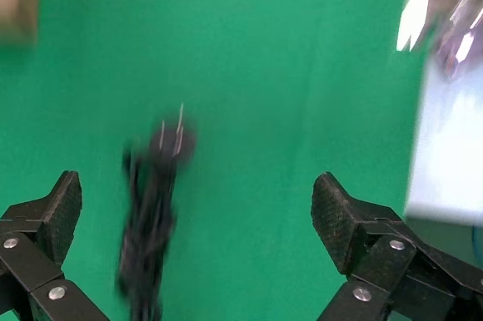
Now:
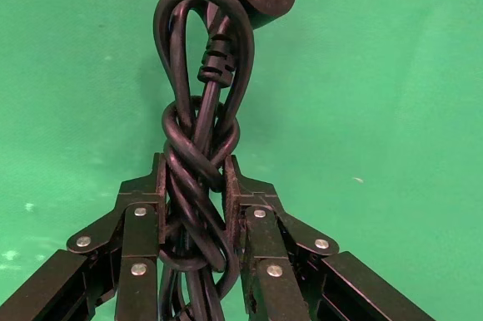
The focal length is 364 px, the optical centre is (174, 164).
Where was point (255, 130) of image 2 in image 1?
[192, 231]
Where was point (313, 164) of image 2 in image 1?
[232, 252]
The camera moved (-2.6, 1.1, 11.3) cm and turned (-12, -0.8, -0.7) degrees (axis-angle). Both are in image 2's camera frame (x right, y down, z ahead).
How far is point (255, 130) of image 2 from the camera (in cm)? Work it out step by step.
Same point in image 1: (192, 231)
Lens distortion: small
Corrected for the turn = (192, 231) rotated by (12, 0.8, 0.7) degrees = (196, 154)
Shift in x = 196 − 255 = -59 px
Pixels from centre = 196 − 174 = 22 px
Depth = (focal length × move right − pixels from centre × move ahead) / shift = (364 × (-2.6) − 22 × 11.3) / (-59) = (-946.4 − 248.6) / (-59) = -1195 / (-59) = 20.3 cm
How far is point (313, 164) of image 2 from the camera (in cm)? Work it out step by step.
Same point in image 1: (232, 252)
Lens distortion: small
Corrected for the turn = (232, 252) rotated by (12, 0.8, 0.7) degrees = (235, 175)
Shift in x = 235 − 313 = -78 px
Pixels from centre = 235 − 174 = 61 px
Depth = (focal length × move right − pixels from centre × move ahead) / shift = (364 × (-2.6) − 61 × 11.3) / (-78) = (-946.4 − 689.3) / (-78) = -1635.7 / (-78) = 21.0 cm
